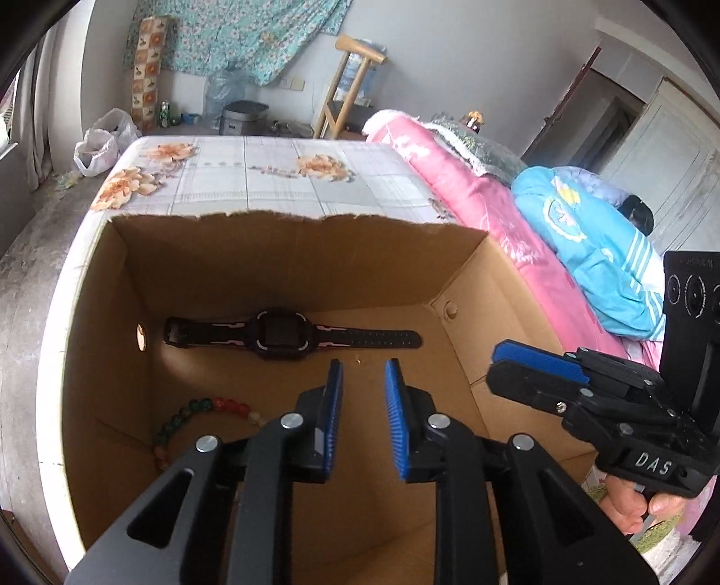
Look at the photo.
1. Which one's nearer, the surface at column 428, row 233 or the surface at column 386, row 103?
the surface at column 428, row 233
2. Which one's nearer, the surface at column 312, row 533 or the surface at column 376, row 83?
the surface at column 312, row 533
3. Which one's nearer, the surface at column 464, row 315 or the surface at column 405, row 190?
the surface at column 464, row 315
